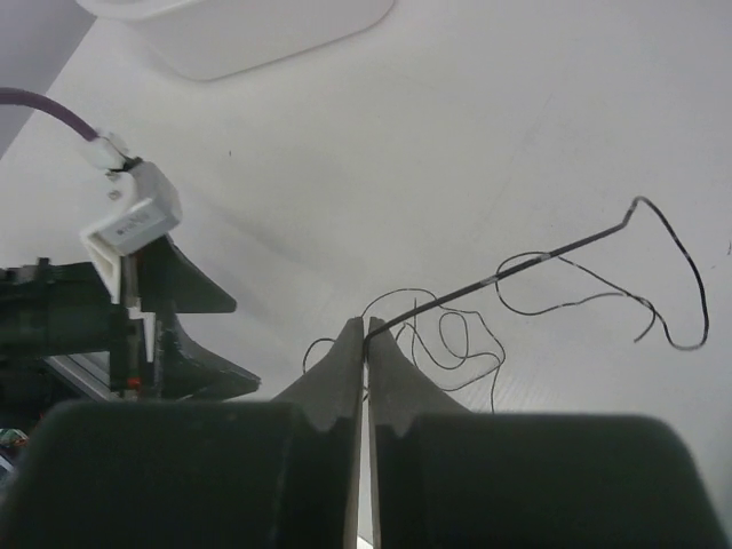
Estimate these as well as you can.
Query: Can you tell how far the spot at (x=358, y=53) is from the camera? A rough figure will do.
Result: The camera is 0.54 m from the spot at (x=358, y=53).
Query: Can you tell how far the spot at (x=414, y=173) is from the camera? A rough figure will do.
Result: The camera is 0.50 m from the spot at (x=414, y=173).
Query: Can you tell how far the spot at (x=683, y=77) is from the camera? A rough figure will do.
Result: The camera is 0.47 m from the spot at (x=683, y=77).
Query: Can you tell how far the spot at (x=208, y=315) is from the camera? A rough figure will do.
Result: The camera is 0.50 m from the spot at (x=208, y=315).
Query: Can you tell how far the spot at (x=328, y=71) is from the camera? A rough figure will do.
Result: The camera is 0.54 m from the spot at (x=328, y=71).
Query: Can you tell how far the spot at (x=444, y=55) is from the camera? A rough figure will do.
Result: The camera is 0.52 m from the spot at (x=444, y=55).
